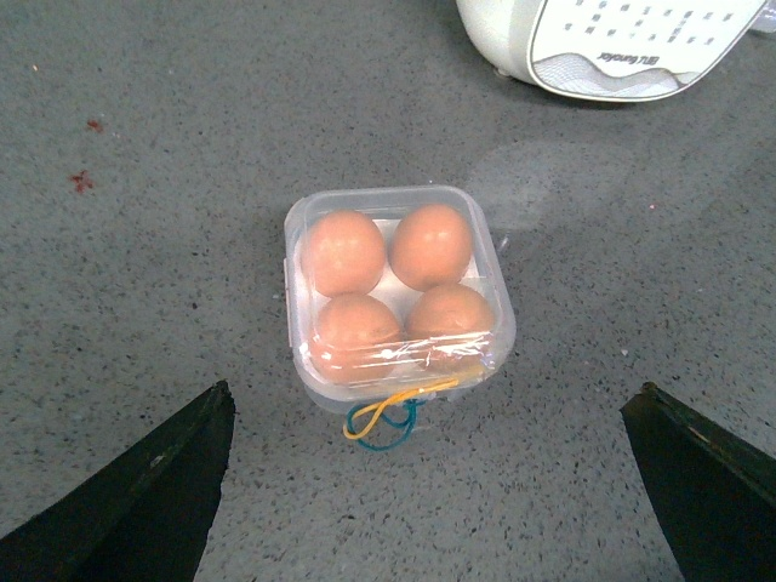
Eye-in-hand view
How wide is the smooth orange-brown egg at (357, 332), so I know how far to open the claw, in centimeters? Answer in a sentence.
The width of the smooth orange-brown egg at (357, 332) is 3.9 centimeters.
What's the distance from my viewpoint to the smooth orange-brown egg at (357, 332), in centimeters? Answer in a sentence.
From where the picture was taken, the smooth orange-brown egg at (357, 332) is about 20.5 centimeters away.
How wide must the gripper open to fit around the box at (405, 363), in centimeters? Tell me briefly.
The box at (405, 363) measures 9.8 centimeters across.
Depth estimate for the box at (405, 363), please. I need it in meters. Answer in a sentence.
From the viewpoint of this photo, the box at (405, 363) is 0.205 meters away.
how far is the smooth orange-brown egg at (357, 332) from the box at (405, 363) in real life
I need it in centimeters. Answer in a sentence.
The distance separating the box at (405, 363) and the smooth orange-brown egg at (357, 332) is roughly 2.4 centimeters.
